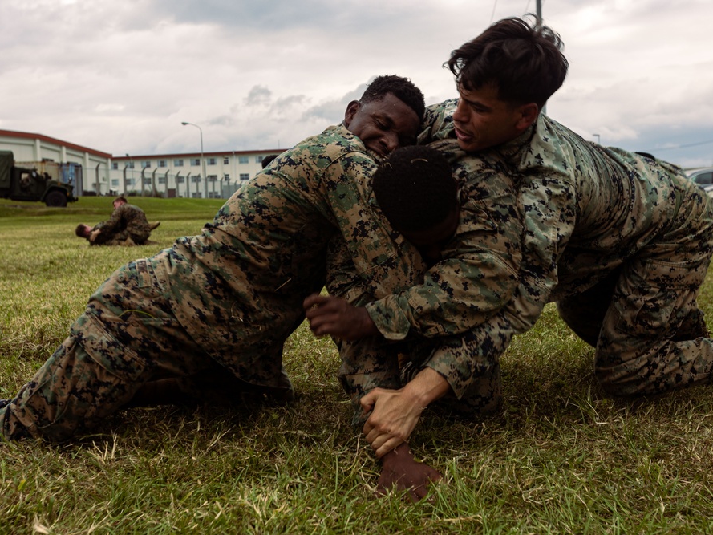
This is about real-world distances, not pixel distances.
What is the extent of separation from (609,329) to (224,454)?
5.90 ft

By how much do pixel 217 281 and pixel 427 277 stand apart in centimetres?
80

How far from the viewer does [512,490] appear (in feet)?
7.34

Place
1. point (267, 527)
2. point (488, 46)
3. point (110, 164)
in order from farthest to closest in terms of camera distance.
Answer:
point (110, 164), point (488, 46), point (267, 527)

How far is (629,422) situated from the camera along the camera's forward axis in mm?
2910

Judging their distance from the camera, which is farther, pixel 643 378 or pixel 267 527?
pixel 643 378

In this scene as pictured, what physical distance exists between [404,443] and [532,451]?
556 millimetres

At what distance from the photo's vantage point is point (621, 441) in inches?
106

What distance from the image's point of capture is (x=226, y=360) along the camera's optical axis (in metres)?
2.71

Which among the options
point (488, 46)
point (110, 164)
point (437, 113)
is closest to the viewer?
point (488, 46)

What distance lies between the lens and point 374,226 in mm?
2391

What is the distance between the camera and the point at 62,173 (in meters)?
35.3

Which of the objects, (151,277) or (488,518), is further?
(151,277)

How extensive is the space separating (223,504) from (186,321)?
75 centimetres

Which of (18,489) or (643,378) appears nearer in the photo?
(18,489)

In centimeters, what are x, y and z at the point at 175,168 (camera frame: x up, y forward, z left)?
(1037, 7267, 1906)

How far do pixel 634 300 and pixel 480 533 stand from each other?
4.98ft

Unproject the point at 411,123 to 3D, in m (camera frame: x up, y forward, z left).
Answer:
(0.57, 2.74, -0.22)

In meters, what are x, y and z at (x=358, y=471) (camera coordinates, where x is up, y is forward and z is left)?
(-0.70, 2.38, -0.01)

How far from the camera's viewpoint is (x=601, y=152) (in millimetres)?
2945

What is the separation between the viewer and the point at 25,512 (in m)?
2.04

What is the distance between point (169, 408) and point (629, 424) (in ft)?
6.51

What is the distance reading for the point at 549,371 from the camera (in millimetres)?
3699
